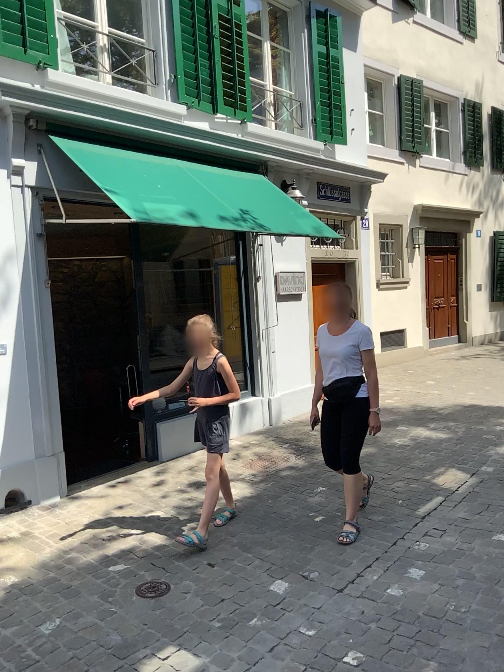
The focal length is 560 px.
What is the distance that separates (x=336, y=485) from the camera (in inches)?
174

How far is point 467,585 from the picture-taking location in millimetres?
2879

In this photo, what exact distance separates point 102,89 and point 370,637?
4533 millimetres

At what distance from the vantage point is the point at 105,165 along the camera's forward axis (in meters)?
4.52

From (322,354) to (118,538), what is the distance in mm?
1813

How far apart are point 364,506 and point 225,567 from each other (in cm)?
121

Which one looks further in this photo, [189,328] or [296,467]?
[296,467]

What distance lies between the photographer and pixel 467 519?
12.0 ft

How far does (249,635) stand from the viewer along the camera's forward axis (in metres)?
2.59

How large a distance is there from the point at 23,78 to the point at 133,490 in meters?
3.30

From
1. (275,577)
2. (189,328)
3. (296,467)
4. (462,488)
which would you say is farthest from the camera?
(296,467)

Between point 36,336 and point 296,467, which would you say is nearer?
point 36,336

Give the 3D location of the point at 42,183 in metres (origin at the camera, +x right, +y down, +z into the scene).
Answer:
(-1.65, -1.17, 4.37)

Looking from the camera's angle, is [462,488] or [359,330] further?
[462,488]

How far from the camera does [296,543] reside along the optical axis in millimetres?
3502

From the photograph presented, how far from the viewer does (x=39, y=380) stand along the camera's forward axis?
14.2ft

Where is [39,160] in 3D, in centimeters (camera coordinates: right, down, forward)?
(-165, -134, 433)

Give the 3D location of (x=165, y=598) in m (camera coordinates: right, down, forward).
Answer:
(-0.46, 1.38, 2.92)

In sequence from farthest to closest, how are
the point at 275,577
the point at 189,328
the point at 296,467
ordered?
the point at 296,467
the point at 189,328
the point at 275,577

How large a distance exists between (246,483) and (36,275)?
2.33 metres

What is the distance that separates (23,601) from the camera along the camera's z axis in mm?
2957

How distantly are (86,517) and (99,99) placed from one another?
3.33m

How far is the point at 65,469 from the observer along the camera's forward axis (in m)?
4.58
